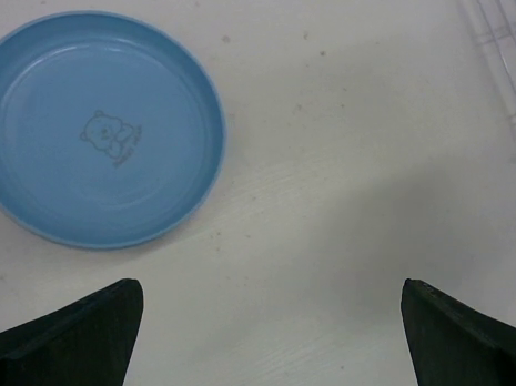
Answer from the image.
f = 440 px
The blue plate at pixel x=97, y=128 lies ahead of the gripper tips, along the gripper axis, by 24.4 cm.
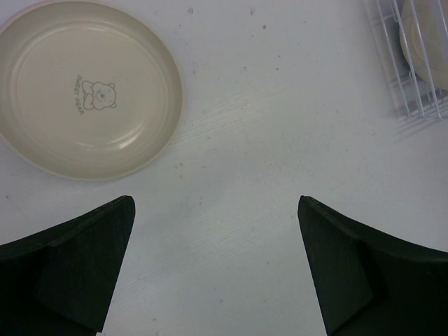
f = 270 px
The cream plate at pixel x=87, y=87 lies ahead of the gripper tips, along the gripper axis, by 20.3 cm.
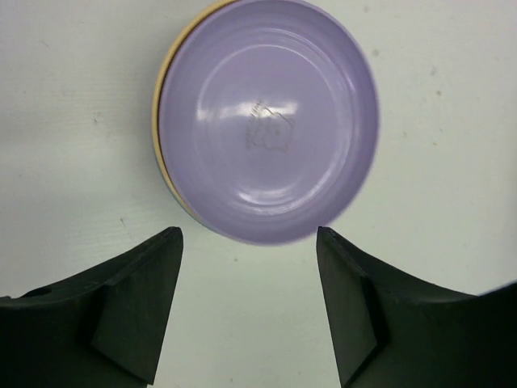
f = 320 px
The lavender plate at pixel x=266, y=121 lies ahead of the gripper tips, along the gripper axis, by 14.7 cm.
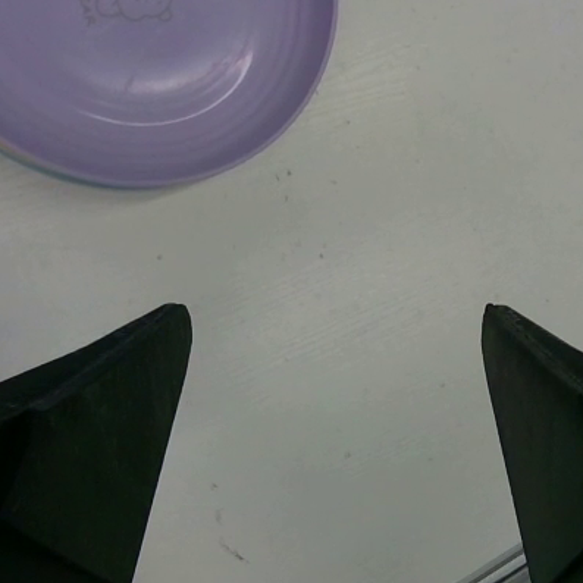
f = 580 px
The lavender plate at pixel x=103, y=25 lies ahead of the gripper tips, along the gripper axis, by 18.7 cm.
